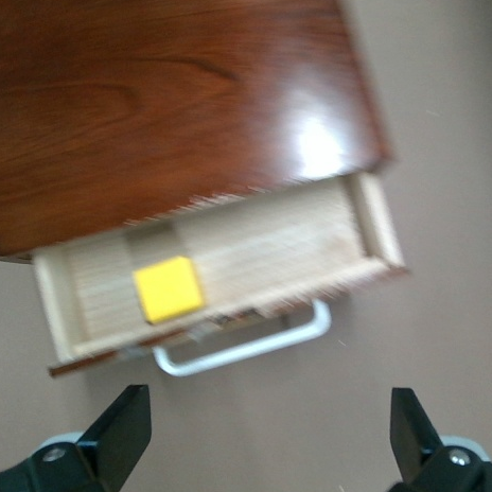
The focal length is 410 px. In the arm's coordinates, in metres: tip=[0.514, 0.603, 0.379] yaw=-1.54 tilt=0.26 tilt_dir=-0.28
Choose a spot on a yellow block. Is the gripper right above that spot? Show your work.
Yellow block: pixel (168, 288)
Going straight down, the gripper lands at: (269, 340)
Gap right in the image ≈ -0.092 m
Gap up in the image ≈ 0.051 m
Image right, in the arm's axes = (cos(yaw), sin(yaw)) = (cos(-1.54), sin(-1.54)) = (0.031, -1.000)
Image up, in the arm's axes = (-sin(yaw), cos(yaw)) = (1.000, 0.031)
Move = gap right × image right + gap up × image up = -0.092 × (0.031, -1.000) + 0.051 × (1.000, 0.031) = (0.048, 0.094) m
Goal = tip + move = (0.514, 0.603) + (0.048, 0.094) = (0.562, 0.697) m
Length of the move = √(0.048² + 0.094²) = 0.106 m
Lined up (within 0.02 m)? 0.106 ≥ 0.02, so no
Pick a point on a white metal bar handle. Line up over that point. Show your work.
White metal bar handle: pixel (316, 327)
Going straight down, the gripper lands at: (269, 340)
Gap right in the image ≈ 0.048 m
Gap up in the image ≈ 0.013 m
Image right, in the arm's axes = (cos(yaw), sin(yaw)) = (cos(-1.54), sin(-1.54)) = (0.031, -1.000)
Image up, in the arm's axes = (-sin(yaw), cos(yaw)) = (1.000, 0.031)
Move = gap right × image right + gap up × image up = 0.048 × (0.031, -1.000) + 0.013 × (1.000, 0.031) = (0.014, -0.048) m
Goal = tip + move = (0.514, 0.603) + (0.014, -0.048) = (0.528, 0.555) m
Length of the move = √(0.014² + (-0.048)²) = 0.050 m
Lined up already (within 0.02 m)? 0.050 ≥ 0.02, so no
